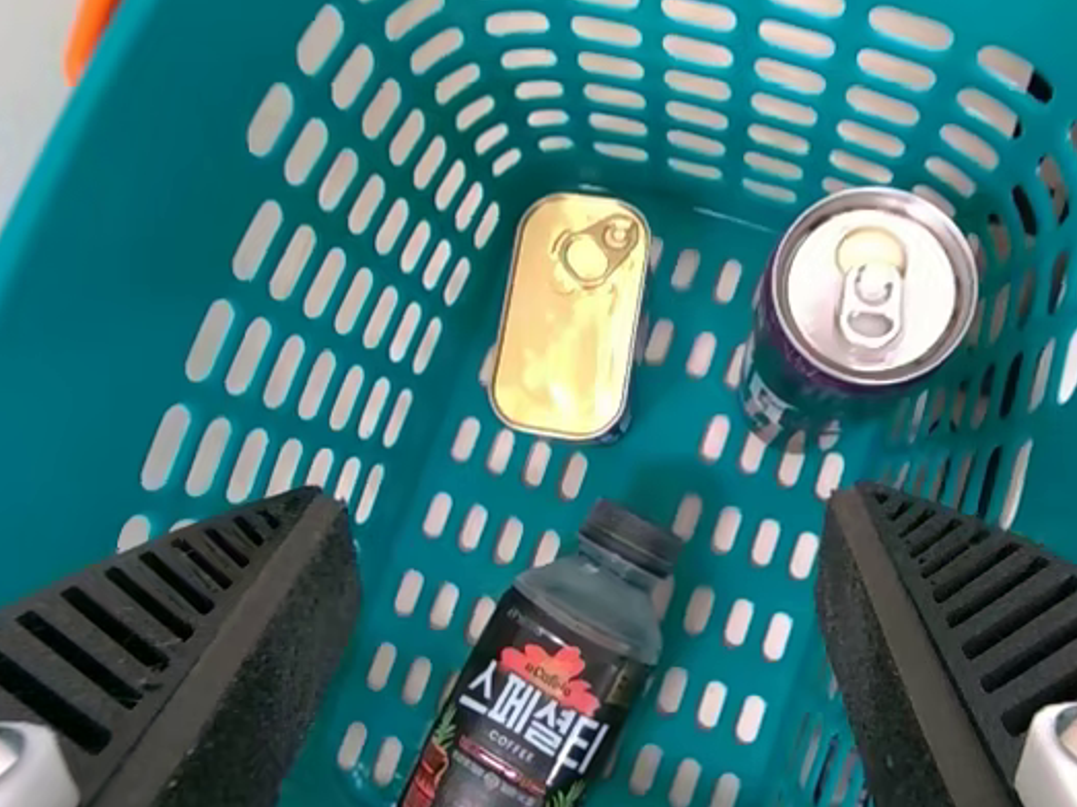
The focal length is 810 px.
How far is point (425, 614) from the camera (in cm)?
36.7
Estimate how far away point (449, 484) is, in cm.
37.4
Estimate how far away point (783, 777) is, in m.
0.32
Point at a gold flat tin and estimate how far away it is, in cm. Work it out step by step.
Pixel: (571, 320)
Edge pixels: (550, 437), (590, 196)
Size in pixels = √((590 − 550)² + (437 − 196)²) = 244 px
True size ≈ 10.2 cm
Depth = focal length × true size ÷ size in pixels = 810 × 10.2 ÷ 244 = 33.9 cm
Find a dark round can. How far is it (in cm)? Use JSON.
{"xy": [876, 291], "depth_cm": 21.5}
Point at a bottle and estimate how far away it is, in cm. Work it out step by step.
Pixel: (526, 727)
Edge pixels: (458, 680), (606, 761)
Size in pixels = √((606 − 458)² + (761 − 680)²) = 169 px
True size ≈ 6.2 cm
Depth = focal length × true size ÷ size in pixels = 810 × 6.2 ÷ 169 = 29.7 cm
